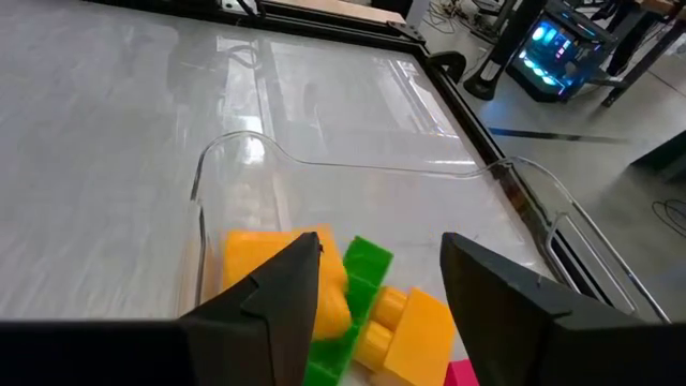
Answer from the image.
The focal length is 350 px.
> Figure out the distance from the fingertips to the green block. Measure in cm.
14.3 centimetres.
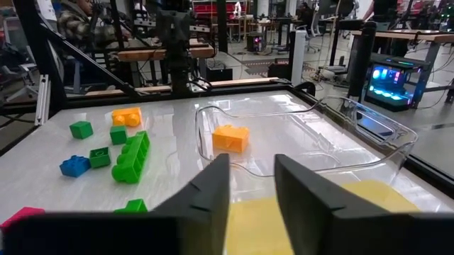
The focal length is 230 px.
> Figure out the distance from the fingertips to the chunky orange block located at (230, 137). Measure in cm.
33.0 centimetres.
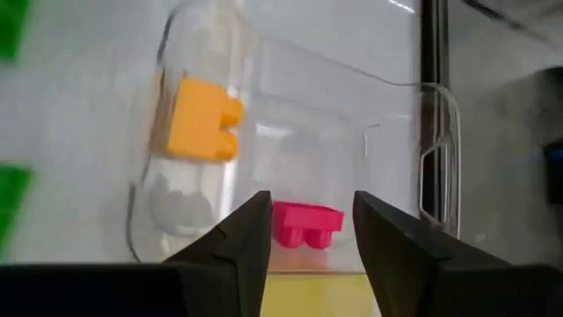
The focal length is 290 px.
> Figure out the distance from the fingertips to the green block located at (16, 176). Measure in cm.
20.8 centimetres.
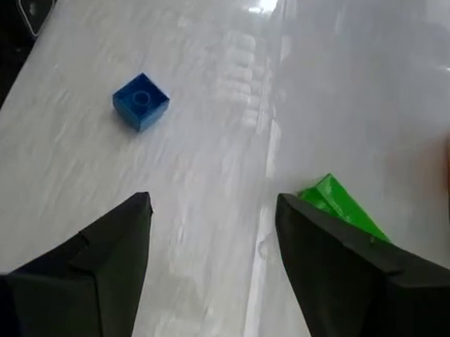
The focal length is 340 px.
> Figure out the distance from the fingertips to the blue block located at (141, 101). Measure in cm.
16.7 centimetres.
